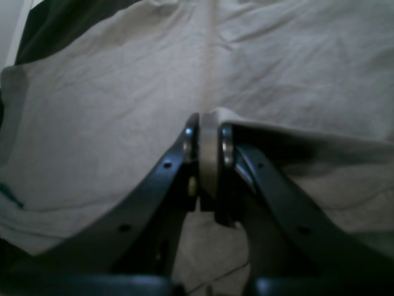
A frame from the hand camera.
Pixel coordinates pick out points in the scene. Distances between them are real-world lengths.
Q: Tell me the distance between the spot at [106, 237] and the spot at [306, 245]. Tell me briefly.
A: Looks like 4.8 centimeters.
Q: Nearer to camera: the spot at [282, 201], or the spot at [341, 271]? Answer in a sentence.
A: The spot at [341, 271] is in front.
Q: What is the depth value of the spot at [306, 245]? Answer in a sentence.
A: Its depth is about 5.1 centimeters.
Q: How far away does the spot at [337, 254] sit from the point where this was shot? Tell me briefly.
A: 4.8 centimeters.
Q: how far away is the spot at [125, 242] from the camera in this shot
Answer in a sentence.
A: The camera is 5.4 centimeters from the spot at [125, 242].
Q: So how far away from us is the spot at [106, 237] in this picture? Tell me briefly.
A: Depth: 5.6 centimeters.
Q: Depth of the spot at [305, 215] from the viewer? Tell me briefly.
A: Around 5.9 centimeters.
